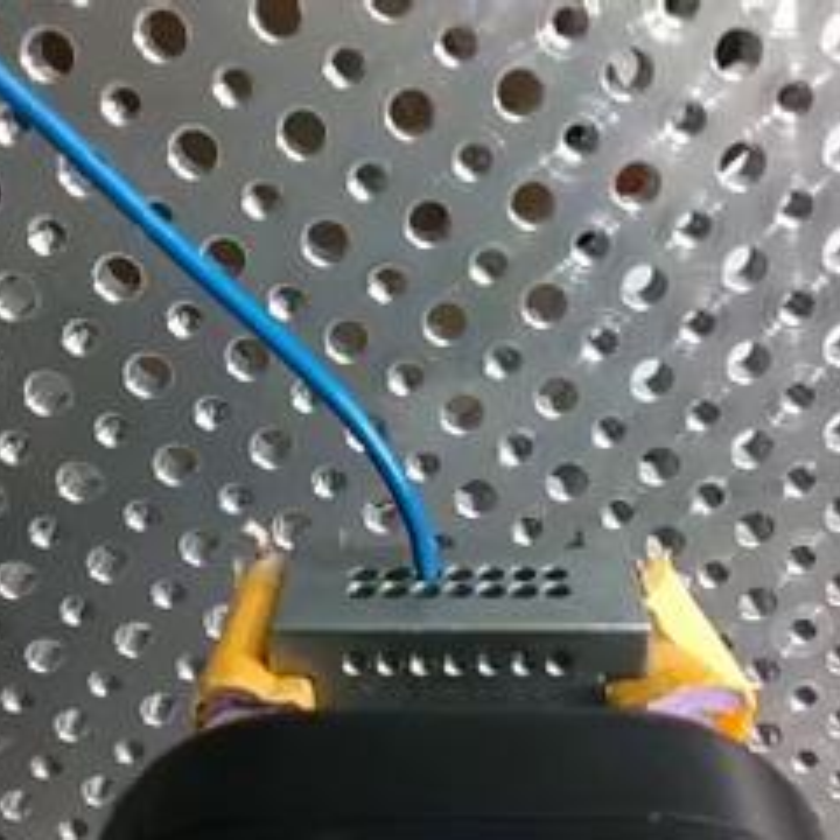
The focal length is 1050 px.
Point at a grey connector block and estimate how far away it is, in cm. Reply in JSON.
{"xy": [512, 635], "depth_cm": 12.0}
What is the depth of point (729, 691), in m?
0.120
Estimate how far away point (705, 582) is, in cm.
24.4
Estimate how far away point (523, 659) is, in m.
0.122
